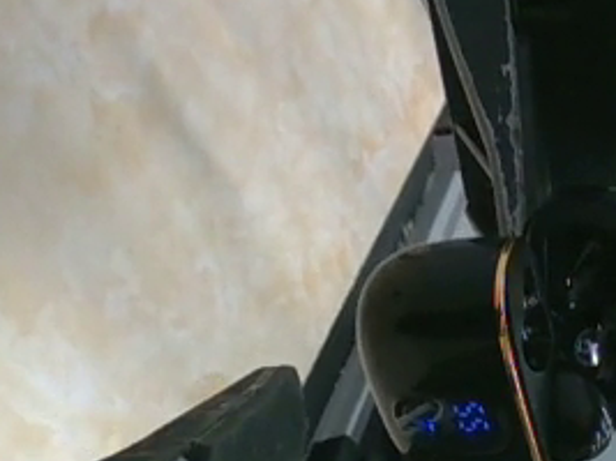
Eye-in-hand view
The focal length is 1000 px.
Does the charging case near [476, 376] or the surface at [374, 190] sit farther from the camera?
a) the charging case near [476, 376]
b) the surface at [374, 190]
b) the surface at [374, 190]
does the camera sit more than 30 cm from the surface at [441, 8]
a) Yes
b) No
b) No
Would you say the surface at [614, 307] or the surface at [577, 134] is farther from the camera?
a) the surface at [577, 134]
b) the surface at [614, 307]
a) the surface at [577, 134]
